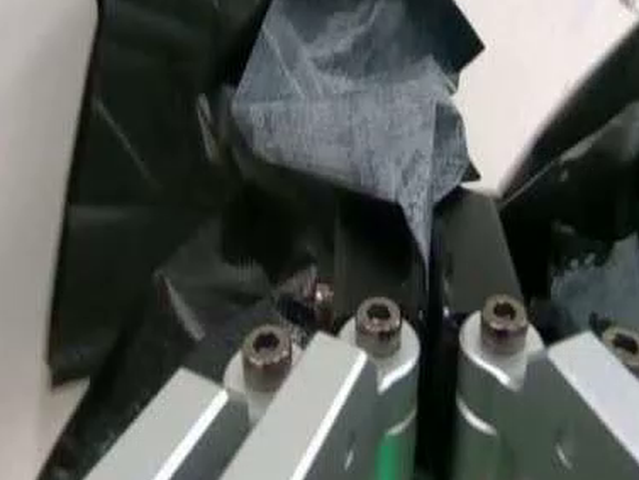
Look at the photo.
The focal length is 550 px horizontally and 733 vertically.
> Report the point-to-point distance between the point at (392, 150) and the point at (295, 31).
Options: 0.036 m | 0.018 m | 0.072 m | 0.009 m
0.036 m
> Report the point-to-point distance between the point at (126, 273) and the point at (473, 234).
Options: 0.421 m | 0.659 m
0.421 m
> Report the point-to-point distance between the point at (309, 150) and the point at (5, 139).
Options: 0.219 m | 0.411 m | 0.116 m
0.411 m
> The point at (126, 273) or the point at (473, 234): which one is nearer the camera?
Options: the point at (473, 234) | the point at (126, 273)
the point at (473, 234)
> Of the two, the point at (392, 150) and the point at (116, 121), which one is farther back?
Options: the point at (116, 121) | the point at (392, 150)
the point at (116, 121)
